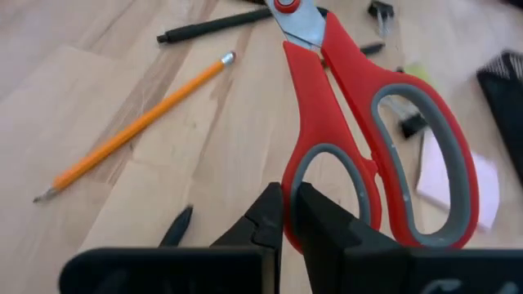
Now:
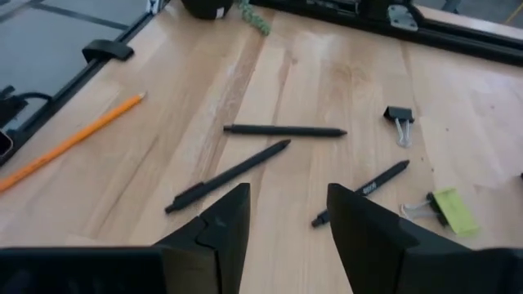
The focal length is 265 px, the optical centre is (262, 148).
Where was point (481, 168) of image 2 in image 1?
[446, 62]
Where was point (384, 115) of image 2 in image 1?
[368, 10]
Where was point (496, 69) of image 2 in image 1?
out of view
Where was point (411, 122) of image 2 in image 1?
[391, 15]
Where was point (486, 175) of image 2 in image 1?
[449, 67]
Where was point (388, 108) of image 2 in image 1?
[372, 2]
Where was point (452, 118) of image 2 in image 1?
[428, 23]
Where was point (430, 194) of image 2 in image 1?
[399, 67]
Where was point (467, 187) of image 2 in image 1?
[431, 73]
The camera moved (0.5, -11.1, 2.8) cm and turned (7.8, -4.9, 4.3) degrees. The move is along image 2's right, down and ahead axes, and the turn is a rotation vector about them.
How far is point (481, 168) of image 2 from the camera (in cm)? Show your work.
Match in image 1: (446, 62)
Lens distortion: small
Without the rotation = (446, 62) rotated by (-7.8, 4.9, -4.3) degrees = (468, 82)
Shift in y = 82 − 168 = -86 px
Pixels from centre = 82 − 148 = -66 px
Depth = (focal length × move down − pixels from centre × move ahead) ÷ shift = (265 × (-11.1) − (-66) × 2.8) ÷ (-86) = (-2941.5 − (-184.8)) ÷ (-86) = -2756.7 ÷ (-86) = 32.1 cm
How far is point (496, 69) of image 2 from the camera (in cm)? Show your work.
Match in image 1: out of view, so can't triangulate
Depth by eye ≈ 46.8 cm
